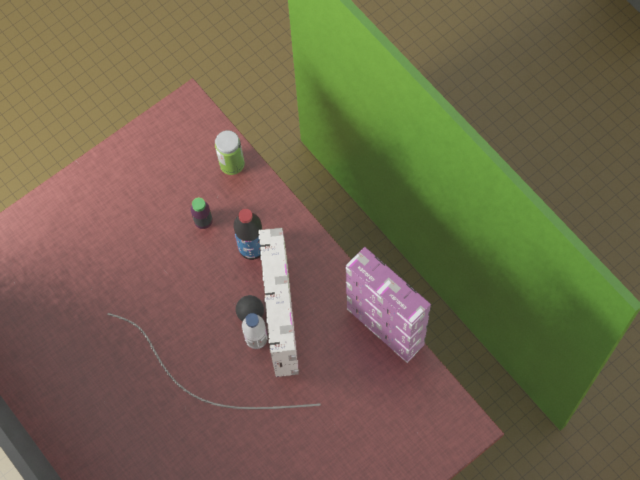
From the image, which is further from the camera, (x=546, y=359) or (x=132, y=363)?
(x=546, y=359)

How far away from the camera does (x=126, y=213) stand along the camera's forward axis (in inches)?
122.63

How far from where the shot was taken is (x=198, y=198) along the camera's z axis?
3.011 meters

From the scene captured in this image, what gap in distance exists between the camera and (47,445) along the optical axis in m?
2.905

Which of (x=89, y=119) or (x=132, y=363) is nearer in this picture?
(x=132, y=363)

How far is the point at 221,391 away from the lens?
2.941 meters

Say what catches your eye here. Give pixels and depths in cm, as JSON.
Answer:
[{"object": "box", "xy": [386, 304], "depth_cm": 272.5}]

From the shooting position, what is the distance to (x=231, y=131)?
304.2 centimetres

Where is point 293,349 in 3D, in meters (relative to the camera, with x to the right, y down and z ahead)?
(-0.058, 0.238, 2.771)

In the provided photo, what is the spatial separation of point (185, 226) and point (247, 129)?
102.9cm

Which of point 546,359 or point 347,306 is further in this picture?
point 546,359

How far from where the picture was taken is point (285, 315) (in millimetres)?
2800

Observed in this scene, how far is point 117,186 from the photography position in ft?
10.310

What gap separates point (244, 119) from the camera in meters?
4.084

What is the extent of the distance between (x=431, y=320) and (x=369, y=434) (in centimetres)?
96.9

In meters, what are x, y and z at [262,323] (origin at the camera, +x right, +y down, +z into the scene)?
(-0.130, 0.189, 2.889)

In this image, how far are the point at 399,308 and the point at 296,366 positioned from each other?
326mm

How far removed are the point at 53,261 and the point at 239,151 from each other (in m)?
0.521
